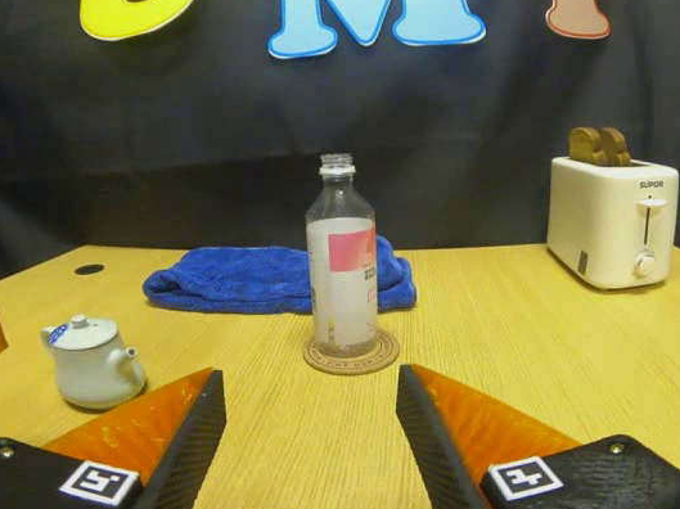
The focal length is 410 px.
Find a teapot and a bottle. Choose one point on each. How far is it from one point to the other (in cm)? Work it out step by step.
Teapot: at (95, 360), depth ≈ 25.7 cm
Bottle: at (341, 235), depth ≈ 31.0 cm
Gap across the image ≈ 21.4 cm
Depth gap = 31.0 − 25.7 = 5.3 cm
Total distance = √(gap across the image² + depth gap²) = √(21.4² + 5.3²) = 22.0 cm
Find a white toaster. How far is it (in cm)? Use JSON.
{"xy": [609, 235], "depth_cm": 33.9}
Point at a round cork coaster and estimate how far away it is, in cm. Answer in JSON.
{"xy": [364, 364], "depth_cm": 31.8}
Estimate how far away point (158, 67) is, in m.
0.67
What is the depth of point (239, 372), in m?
0.32
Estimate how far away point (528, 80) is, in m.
0.54
